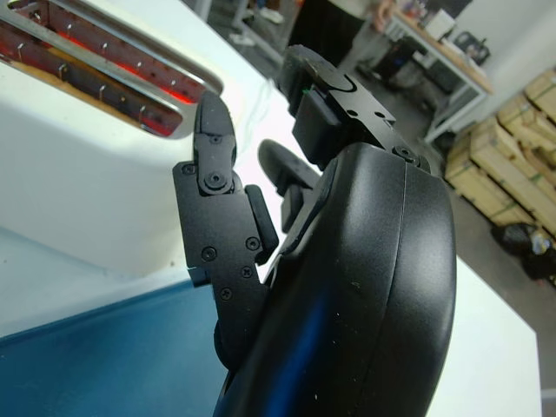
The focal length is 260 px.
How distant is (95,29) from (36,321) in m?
0.218

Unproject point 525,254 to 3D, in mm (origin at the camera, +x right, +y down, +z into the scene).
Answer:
(2346, 460, 2365)

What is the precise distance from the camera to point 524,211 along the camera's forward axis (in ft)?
7.722

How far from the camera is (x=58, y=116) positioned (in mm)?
118

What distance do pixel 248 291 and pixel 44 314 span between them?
0.715 feet

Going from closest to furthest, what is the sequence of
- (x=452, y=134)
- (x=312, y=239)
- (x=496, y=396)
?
(x=312, y=239) → (x=496, y=396) → (x=452, y=134)

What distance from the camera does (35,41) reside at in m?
0.154

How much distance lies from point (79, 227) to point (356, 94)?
0.192 meters

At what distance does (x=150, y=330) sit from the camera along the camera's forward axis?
22.0 centimetres

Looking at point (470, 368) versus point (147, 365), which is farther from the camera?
point (470, 368)

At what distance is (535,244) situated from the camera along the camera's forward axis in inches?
88.46

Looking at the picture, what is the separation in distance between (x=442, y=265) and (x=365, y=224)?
0.069ft

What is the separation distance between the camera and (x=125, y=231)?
0.582 feet

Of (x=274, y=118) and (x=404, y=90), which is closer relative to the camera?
(x=274, y=118)

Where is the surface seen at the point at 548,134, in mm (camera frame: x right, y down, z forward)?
(2422, -618, 2205)

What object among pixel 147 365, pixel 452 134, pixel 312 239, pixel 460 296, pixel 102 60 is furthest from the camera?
pixel 452 134

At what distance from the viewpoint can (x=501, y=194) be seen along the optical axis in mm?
2357

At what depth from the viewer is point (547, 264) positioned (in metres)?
2.250

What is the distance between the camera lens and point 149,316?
8.84 inches

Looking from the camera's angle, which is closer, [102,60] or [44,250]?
[102,60]

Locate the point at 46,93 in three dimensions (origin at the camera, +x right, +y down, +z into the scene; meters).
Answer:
(-0.105, -0.052, 0.120)

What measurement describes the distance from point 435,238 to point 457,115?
339.0 centimetres
